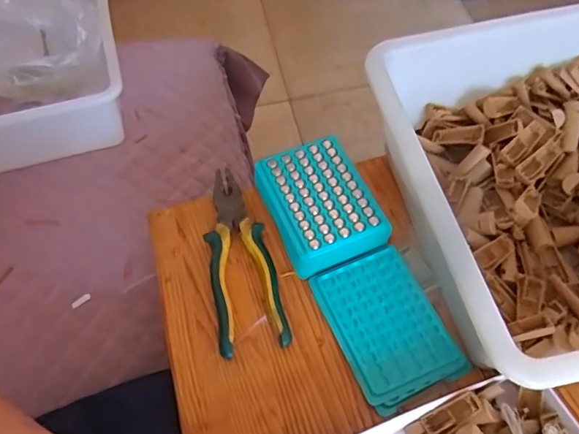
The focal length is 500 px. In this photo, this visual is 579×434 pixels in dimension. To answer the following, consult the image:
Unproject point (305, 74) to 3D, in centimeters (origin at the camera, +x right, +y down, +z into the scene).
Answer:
(4.6, -40.3, 141.2)

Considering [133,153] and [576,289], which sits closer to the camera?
[576,289]

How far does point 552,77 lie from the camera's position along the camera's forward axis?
533 millimetres

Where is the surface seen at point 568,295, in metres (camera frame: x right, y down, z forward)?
(0.234, 0.066, 0.429)

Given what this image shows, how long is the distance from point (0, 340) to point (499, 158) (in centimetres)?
58.3

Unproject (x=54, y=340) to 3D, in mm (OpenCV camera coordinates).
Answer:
(-262, 138, 543)

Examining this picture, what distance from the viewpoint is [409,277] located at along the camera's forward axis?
48.1cm

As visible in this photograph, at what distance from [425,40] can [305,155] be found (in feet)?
0.523

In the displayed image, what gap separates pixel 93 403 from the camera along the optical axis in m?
0.478

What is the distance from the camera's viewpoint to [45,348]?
542mm

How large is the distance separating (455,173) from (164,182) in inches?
14.55

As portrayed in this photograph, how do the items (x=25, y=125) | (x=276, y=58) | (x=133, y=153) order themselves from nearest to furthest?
(x=25, y=125) → (x=133, y=153) → (x=276, y=58)

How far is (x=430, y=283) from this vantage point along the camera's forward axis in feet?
1.596

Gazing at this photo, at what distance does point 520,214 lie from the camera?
46.2 centimetres

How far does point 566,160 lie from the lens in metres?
0.512

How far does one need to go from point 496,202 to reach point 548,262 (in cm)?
7.4

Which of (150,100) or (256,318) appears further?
(150,100)

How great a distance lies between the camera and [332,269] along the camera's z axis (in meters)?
0.490

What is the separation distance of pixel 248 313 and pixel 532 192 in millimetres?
296

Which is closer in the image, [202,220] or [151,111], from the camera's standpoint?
[202,220]

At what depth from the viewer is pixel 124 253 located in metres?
0.617

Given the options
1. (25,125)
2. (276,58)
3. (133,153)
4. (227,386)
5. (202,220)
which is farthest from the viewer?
(276,58)

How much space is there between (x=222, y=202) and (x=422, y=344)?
0.242 metres
